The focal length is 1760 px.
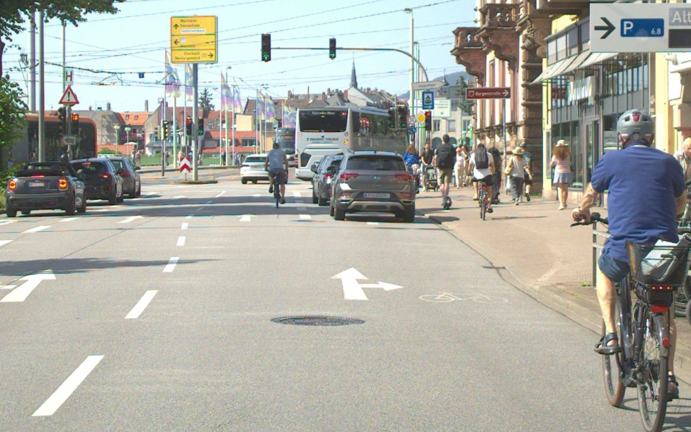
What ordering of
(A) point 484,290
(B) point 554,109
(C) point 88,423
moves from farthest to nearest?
(B) point 554,109 > (A) point 484,290 > (C) point 88,423

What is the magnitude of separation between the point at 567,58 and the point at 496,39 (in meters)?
18.9

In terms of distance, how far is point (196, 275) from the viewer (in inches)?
820

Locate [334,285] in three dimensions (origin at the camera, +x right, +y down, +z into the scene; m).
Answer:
(-0.12, 0.77, 19.65)

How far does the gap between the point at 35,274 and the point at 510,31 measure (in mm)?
39863

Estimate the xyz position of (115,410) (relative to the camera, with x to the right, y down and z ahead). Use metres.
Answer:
(-1.32, 1.11, 10.08)

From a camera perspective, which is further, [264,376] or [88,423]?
[264,376]

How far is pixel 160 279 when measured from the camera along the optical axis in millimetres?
20095

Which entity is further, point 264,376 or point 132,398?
point 264,376

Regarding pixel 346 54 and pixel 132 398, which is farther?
pixel 346 54

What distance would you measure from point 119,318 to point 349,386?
4.91 m

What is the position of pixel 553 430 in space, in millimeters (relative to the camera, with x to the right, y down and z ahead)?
(1144, 1174, 9719)

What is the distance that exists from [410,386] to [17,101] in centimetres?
4399

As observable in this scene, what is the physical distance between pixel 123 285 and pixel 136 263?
362cm

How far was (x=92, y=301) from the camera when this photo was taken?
17448 mm

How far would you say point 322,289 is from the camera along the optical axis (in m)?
18.9

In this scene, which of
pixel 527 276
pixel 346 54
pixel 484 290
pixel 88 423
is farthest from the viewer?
pixel 346 54

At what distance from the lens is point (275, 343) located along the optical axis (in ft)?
45.0

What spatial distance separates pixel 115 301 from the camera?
57.1 feet

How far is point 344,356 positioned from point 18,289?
6745mm

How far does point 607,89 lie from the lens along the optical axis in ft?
139

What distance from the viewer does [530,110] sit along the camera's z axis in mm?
61055

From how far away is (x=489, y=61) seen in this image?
69.0 meters
